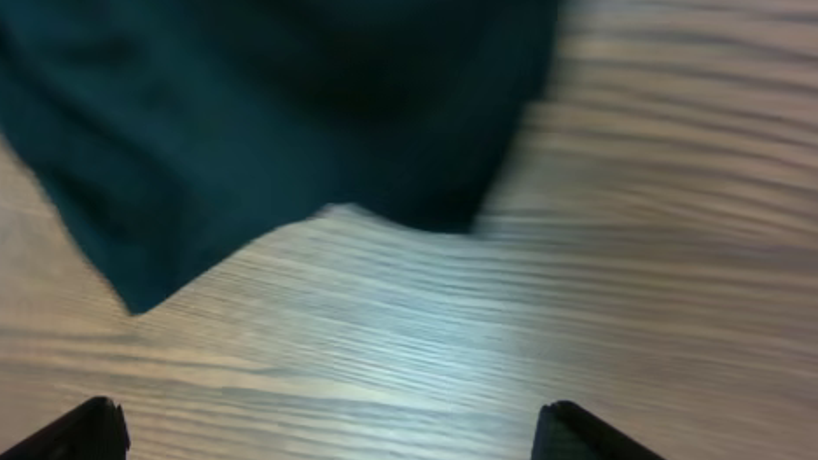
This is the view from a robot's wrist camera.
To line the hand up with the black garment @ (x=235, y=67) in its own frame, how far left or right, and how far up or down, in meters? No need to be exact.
0.03 m to the left and 0.04 m up.

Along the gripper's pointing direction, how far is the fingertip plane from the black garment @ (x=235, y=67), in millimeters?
133 mm.

